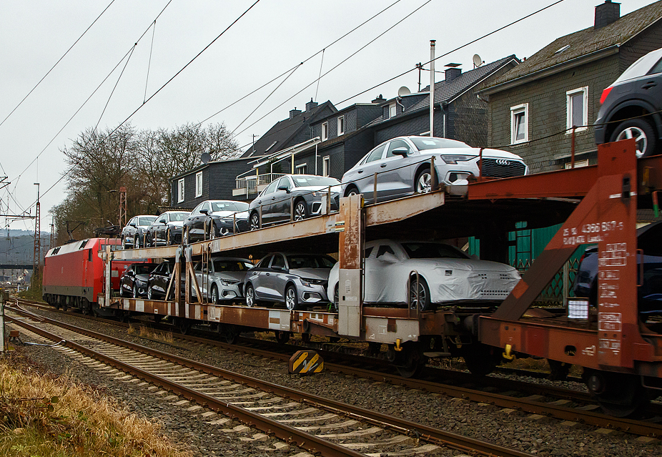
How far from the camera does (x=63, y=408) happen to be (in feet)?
23.2

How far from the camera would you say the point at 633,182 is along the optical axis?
22.8 ft

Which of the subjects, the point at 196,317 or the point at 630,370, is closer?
the point at 630,370

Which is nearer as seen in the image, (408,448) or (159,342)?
(408,448)

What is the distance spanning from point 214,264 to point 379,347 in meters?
6.31

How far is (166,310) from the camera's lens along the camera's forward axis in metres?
19.6

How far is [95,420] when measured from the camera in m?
6.76

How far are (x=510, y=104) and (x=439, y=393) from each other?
17.2m

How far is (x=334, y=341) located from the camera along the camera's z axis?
17.1m

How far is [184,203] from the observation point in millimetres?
51492

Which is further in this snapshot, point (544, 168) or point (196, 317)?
point (544, 168)

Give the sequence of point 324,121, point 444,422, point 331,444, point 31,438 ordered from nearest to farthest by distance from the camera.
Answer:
point 31,438 → point 331,444 → point 444,422 → point 324,121

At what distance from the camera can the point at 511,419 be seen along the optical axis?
8142mm

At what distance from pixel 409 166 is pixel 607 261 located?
4913 millimetres

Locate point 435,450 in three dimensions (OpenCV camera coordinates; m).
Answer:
(1.07, 2.28, 6.78)

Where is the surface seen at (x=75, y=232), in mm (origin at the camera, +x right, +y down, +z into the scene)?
(-23776, 395, 60401)

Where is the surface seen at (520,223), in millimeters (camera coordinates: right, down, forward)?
(3390, -87, 12055)

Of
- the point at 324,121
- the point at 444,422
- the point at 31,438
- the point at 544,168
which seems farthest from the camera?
the point at 324,121

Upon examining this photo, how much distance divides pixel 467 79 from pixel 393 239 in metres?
24.0

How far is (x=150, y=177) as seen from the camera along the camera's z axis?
5514cm

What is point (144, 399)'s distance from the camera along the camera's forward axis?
992 centimetres

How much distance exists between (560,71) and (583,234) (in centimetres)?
1684

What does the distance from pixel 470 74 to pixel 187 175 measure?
24.9 m
